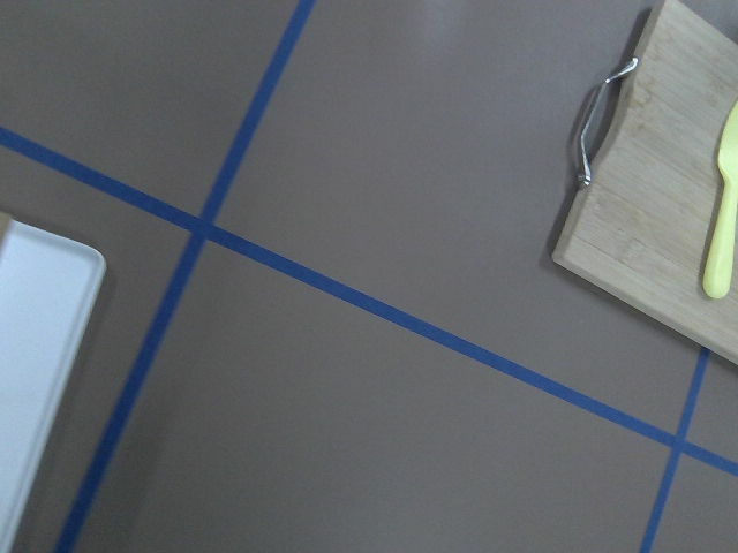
1. Camera-to-surface at (587, 211) range?
[1] 0.275 metres
[2] 0.404 metres
[3] 0.873 metres
[4] 0.594 metres
2
2. Work out how far the surface at (692, 316) is from the camera's viewpoint.
[1] 0.423 metres
[2] 0.210 metres
[3] 0.850 metres
[4] 1.711 metres
1
3. how far away is the surface at (332, 270) from the camera in this shot
[1] 0.367 metres
[2] 0.674 metres
[3] 1.239 metres
[4] 0.200 metres
1
4. Is the surface at (377, 144) less than 0.2 metres from the camera?
[1] Yes
[2] No
2
5. The surface at (675, 395) and the surface at (126, 475): which of them is farther from the lens?
[1] the surface at (675, 395)
[2] the surface at (126, 475)
1
6. What depth does the camera see the surface at (321, 449) at?
[1] 3.383 metres
[2] 1.604 metres
[3] 0.761 metres
[4] 0.361 metres
4
